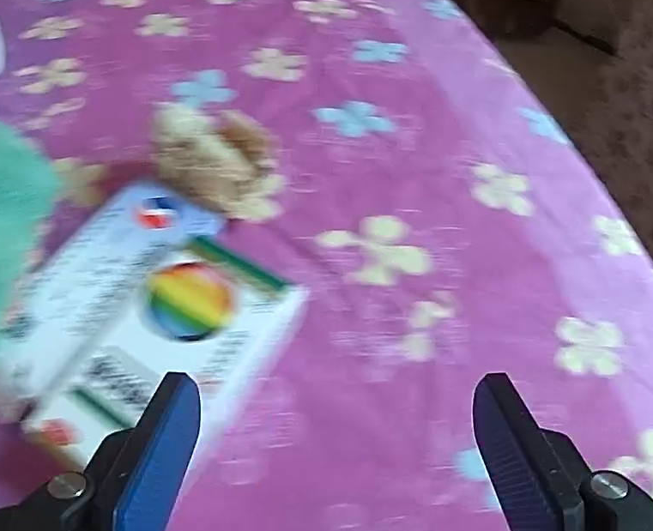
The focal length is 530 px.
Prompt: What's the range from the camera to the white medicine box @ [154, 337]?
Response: 7.0 inches

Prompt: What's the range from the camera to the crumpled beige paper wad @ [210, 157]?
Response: 8.9 inches

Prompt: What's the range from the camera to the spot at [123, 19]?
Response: 13.8 inches

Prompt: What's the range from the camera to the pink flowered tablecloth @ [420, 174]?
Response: 11.4 inches

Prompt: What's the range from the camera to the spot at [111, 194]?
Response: 9.7 inches

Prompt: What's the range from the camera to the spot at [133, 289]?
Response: 7.4 inches

